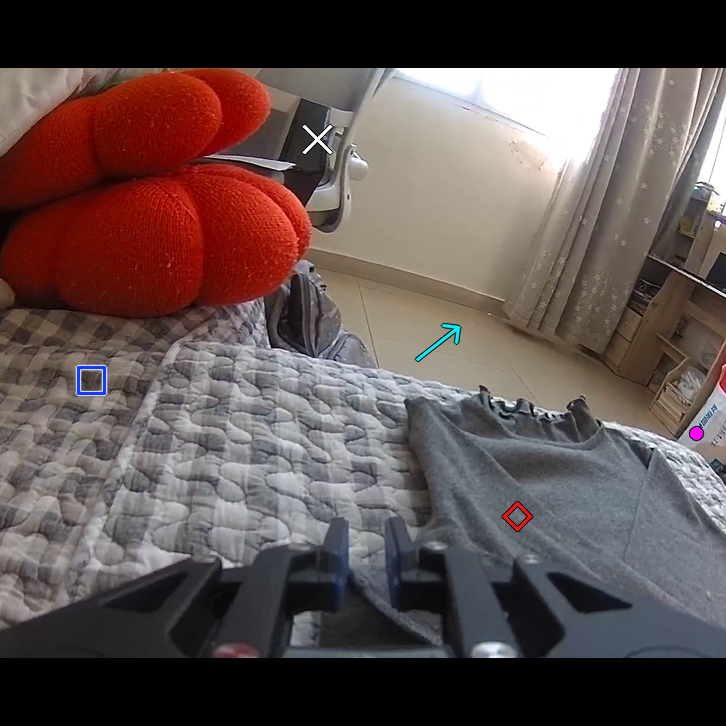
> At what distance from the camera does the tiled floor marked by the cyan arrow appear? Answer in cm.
195.7 centimetres
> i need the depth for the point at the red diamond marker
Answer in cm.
23.7 centimetres
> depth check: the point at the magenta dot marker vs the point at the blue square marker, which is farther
the point at the magenta dot marker
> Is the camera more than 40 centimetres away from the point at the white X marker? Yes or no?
yes
